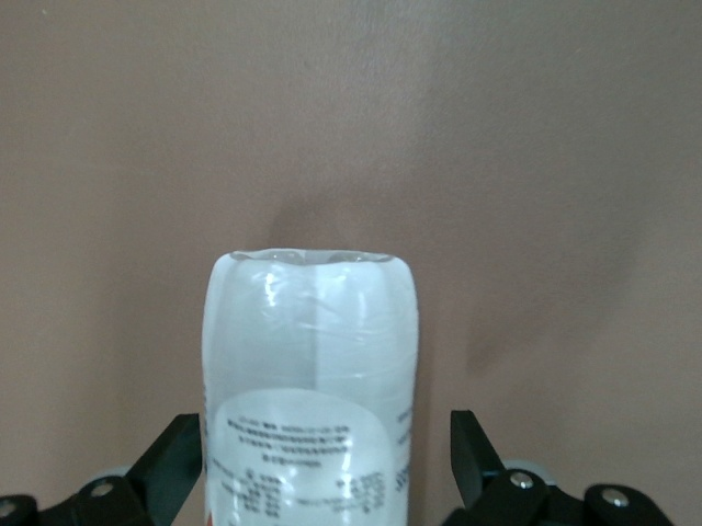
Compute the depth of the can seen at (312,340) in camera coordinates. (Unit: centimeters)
12.7 cm
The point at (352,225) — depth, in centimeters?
18.8 cm
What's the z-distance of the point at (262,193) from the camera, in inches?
7.5 in
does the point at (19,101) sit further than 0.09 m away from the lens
Yep
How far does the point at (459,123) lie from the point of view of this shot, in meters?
0.179 m
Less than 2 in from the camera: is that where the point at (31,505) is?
Nope
